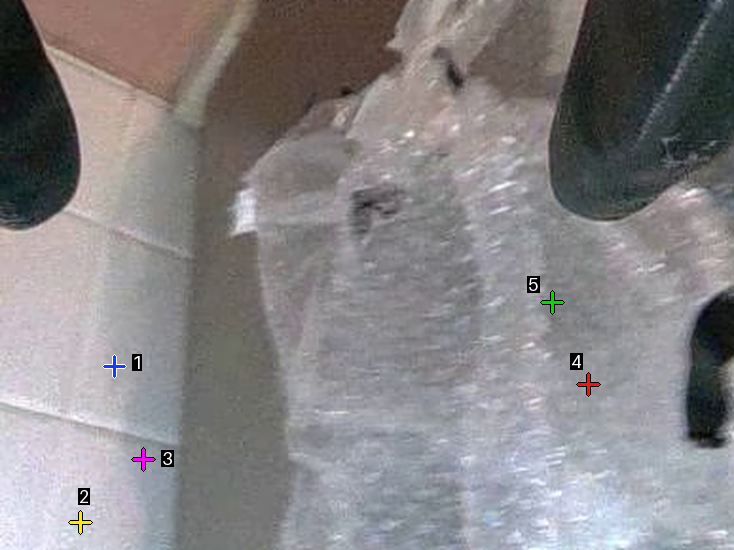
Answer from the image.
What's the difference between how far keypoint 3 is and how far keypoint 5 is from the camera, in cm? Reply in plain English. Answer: Estimated 50.3 centimetres.
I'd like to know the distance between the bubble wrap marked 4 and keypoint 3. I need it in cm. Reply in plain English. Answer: Somewhere around 60.0 centimetres.
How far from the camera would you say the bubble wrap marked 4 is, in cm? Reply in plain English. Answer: 21.6 centimetres.
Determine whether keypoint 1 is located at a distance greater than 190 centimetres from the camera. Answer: no
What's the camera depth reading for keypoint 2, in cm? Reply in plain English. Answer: Roughly 66.9 centimetres.
